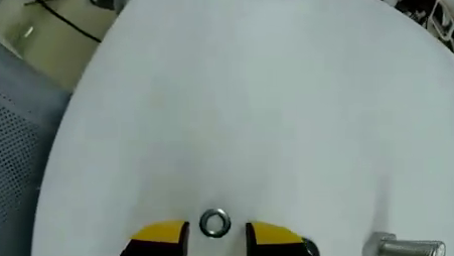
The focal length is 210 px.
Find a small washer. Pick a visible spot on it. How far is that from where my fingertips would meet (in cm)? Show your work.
Where the fingertips would meet: at (214, 227), depth ≈ 12.5 cm
Small washer: at (214, 223), depth ≈ 12.1 cm
Forward = object depth - fingertip depth = 12.1 - 12.5 = -0.4 cm
Right of the fingertips ≈ 0.0 cm
Down from the fingertips ≈ -0.5 cm
Straight-line distance = √(forward² + right² + down²) = √((-0.4)² + 0.0² + (-0.5)²) = 0.6 cm
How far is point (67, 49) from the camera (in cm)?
112.0
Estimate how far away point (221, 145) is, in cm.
13.9
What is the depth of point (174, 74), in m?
0.159
